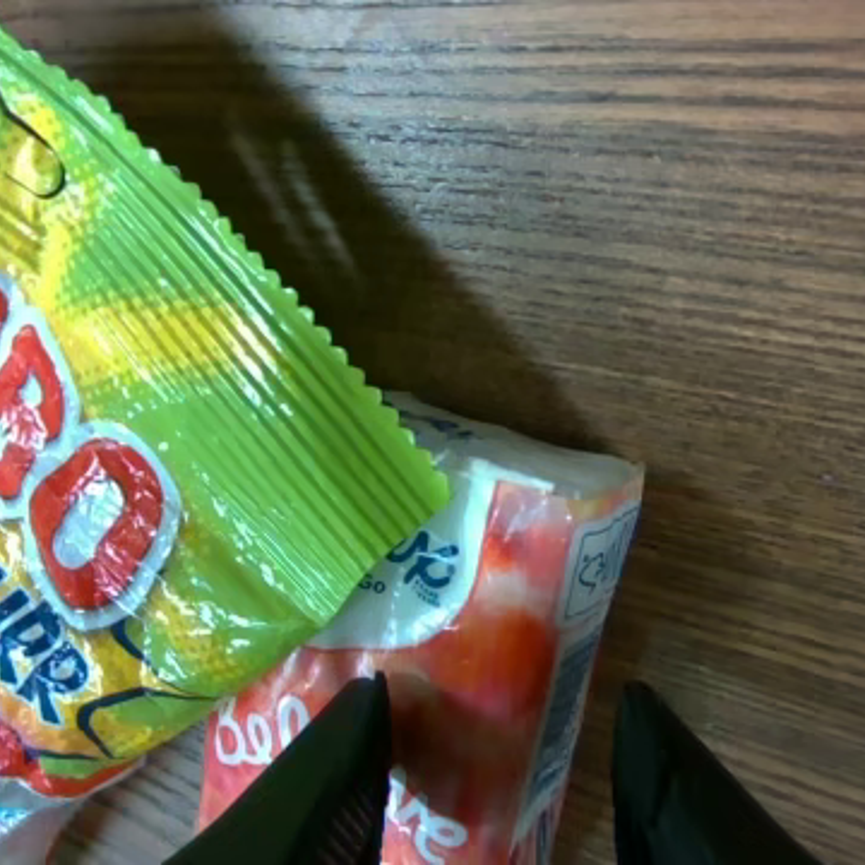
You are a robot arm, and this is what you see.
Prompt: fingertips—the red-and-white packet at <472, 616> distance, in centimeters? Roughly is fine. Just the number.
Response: 2

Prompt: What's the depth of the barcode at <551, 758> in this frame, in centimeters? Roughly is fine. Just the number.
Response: 9

